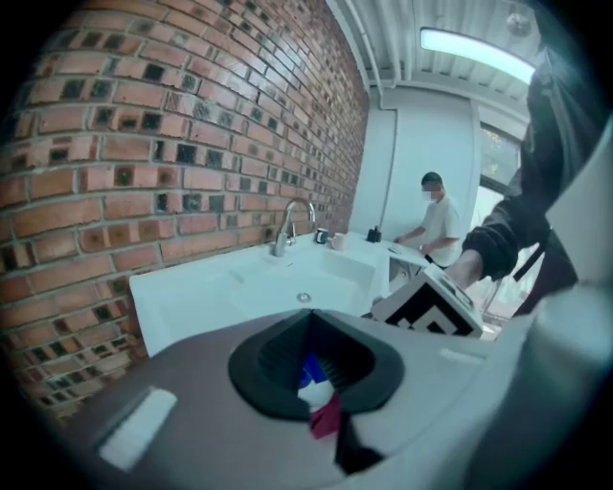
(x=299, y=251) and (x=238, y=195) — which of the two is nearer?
(x=238, y=195)

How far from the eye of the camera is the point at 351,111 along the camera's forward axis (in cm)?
100.2

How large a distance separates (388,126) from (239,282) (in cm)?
220.7

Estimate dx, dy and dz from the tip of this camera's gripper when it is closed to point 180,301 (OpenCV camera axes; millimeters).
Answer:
(-306, 91, 150)

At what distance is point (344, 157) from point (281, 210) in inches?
33.77

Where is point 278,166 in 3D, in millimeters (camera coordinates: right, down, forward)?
(-119, -303, 542)

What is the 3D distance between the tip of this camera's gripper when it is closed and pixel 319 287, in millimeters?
424

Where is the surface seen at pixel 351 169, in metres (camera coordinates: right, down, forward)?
(0.436, -0.712, 1.335)

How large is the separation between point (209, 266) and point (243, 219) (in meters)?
0.195

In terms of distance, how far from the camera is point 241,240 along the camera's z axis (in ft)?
1.640

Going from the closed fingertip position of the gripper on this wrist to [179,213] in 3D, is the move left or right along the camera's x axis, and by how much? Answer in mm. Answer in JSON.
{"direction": "left", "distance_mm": 334}

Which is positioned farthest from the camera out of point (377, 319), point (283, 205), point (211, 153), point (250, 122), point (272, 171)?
point (283, 205)

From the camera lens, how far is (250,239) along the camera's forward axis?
0.535 meters

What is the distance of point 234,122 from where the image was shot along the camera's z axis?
327 mm

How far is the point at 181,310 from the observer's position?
24.2 centimetres

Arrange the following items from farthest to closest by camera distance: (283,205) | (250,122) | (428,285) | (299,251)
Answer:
(299,251) > (283,205) > (250,122) > (428,285)

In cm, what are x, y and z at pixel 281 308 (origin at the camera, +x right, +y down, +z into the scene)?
(-7.0, 18.0, 35.8)

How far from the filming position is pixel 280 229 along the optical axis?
0.576 meters

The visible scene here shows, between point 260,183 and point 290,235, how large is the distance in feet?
0.881

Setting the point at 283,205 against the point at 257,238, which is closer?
the point at 257,238

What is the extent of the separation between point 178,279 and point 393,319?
0.452 meters

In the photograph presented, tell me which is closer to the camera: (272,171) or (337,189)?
(272,171)

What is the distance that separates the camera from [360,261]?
2.433ft

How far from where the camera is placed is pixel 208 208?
14.17 inches

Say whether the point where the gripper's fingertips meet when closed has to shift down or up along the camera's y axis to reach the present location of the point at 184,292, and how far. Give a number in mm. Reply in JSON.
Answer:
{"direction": "down", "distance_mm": 76}

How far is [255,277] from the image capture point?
17.38 inches
